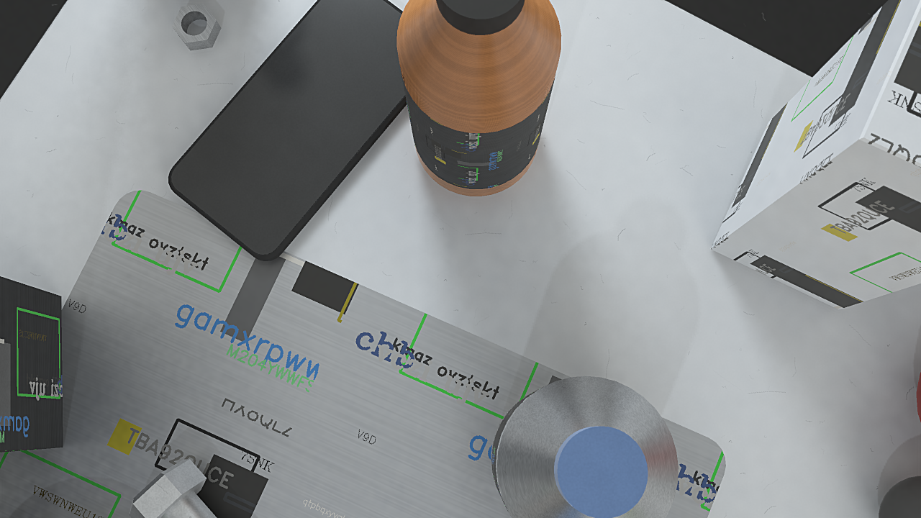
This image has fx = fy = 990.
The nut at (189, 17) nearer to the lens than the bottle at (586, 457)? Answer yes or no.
No

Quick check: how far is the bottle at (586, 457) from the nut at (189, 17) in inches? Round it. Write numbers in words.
Twelve inches

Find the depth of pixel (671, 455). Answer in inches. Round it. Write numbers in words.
Fourteen inches

